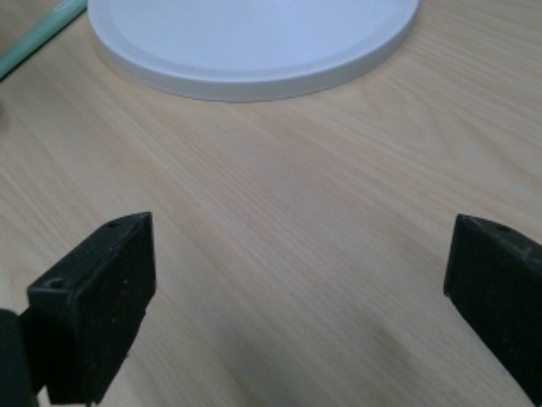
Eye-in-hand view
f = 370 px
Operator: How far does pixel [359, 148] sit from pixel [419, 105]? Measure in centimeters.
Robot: 4.3 centimeters
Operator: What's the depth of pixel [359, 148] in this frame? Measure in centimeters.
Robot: 16.8 centimeters
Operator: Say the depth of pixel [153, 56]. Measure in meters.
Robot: 0.195 meters
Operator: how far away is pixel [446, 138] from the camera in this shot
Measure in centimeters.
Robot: 17.0 centimeters
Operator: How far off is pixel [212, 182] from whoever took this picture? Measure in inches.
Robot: 6.3 inches
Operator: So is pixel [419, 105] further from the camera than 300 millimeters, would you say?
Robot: no
